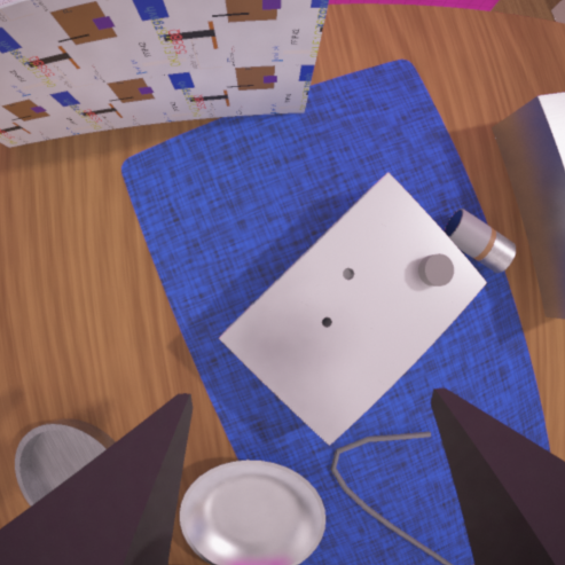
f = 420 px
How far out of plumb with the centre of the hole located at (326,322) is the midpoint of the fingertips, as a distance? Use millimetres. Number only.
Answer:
24
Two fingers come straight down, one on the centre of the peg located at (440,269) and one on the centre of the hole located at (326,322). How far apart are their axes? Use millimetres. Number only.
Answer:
72
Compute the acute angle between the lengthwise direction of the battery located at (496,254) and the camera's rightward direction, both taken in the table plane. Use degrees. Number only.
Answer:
28
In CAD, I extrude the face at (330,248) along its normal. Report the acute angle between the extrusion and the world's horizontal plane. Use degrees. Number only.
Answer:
90
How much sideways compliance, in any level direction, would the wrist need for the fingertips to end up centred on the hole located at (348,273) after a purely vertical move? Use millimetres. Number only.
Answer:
51
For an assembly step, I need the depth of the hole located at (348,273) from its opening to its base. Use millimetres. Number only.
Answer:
11
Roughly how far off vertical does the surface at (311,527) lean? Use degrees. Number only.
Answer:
42
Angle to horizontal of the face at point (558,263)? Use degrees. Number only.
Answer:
90
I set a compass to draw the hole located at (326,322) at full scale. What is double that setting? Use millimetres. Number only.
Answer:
6
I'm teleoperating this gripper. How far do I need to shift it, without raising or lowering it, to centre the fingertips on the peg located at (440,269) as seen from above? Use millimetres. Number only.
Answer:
95
